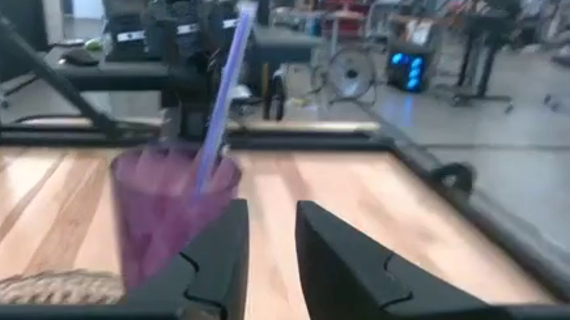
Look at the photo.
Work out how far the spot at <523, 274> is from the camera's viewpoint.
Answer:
About 500 millimetres from the camera.
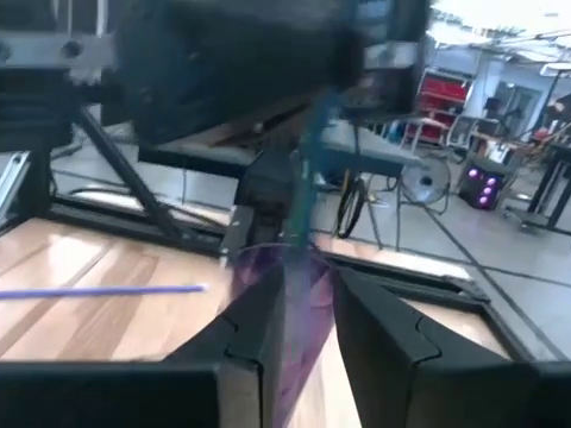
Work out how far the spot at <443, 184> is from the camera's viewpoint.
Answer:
About 4285 millimetres from the camera.
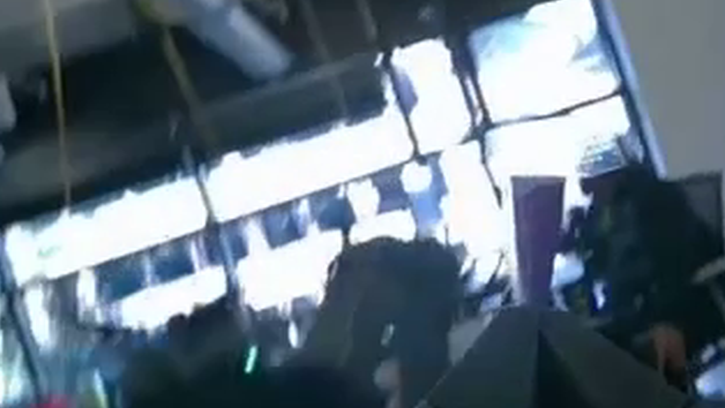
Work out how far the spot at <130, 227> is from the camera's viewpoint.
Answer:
About 4319 millimetres from the camera.
